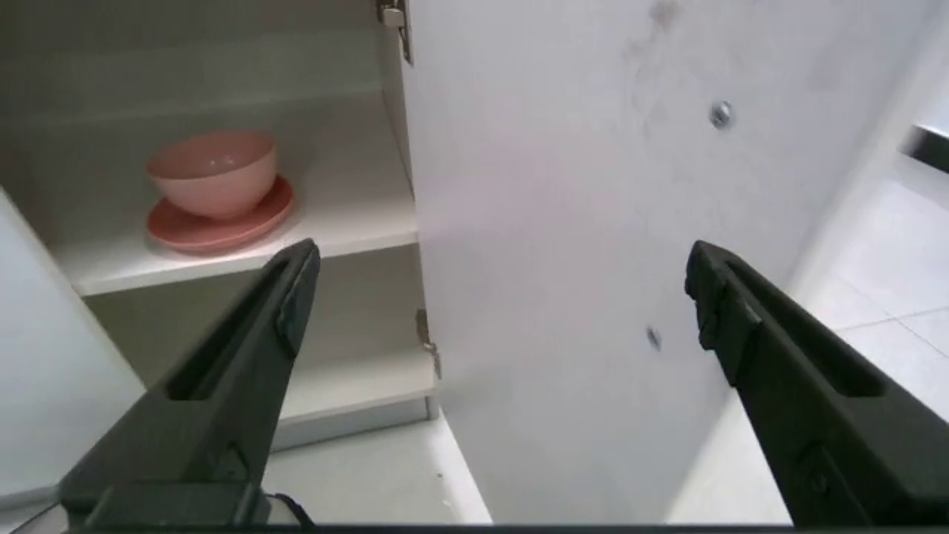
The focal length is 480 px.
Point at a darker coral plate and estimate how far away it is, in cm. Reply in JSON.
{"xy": [221, 226], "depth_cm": 53.5}
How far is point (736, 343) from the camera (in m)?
0.100
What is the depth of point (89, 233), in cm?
54.9
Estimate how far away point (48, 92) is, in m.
0.747
